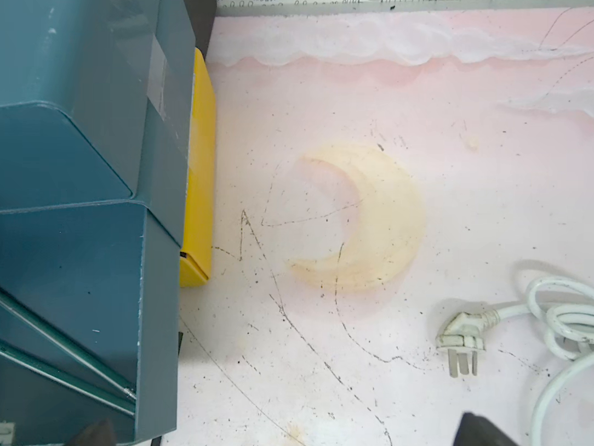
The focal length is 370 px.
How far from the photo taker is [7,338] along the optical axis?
0.252 m

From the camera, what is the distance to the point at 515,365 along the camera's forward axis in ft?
0.983

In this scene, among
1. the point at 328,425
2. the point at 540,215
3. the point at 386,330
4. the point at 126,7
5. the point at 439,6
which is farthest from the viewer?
the point at 439,6

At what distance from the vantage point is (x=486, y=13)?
0.459 meters

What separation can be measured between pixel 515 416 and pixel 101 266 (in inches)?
12.97

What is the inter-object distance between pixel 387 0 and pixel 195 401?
50.2cm

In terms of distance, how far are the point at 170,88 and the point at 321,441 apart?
0.895 feet

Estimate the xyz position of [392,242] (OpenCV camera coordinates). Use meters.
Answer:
(0.088, 0.017, 0.348)

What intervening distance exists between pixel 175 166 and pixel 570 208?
350mm

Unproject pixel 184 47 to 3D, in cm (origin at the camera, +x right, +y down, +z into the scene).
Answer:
(-9.5, -13.7, 30.8)

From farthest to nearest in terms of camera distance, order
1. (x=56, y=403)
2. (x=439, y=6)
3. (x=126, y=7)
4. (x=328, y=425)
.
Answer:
(x=439, y=6), (x=328, y=425), (x=56, y=403), (x=126, y=7)

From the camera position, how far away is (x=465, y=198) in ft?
1.187

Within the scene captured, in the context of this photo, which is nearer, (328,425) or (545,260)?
(328,425)

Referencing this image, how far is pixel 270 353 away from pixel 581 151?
0.350m

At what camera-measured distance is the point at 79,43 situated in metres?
0.155

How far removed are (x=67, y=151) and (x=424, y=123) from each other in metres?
0.345

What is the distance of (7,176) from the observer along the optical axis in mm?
174

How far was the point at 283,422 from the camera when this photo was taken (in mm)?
292

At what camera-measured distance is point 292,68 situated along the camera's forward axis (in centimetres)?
44.5

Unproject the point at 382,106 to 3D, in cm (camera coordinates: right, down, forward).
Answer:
(9.3, -11.9, 41.3)

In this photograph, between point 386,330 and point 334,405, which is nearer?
point 334,405

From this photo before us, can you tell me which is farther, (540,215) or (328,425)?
(540,215)

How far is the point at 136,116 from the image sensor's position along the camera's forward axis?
0.203 metres
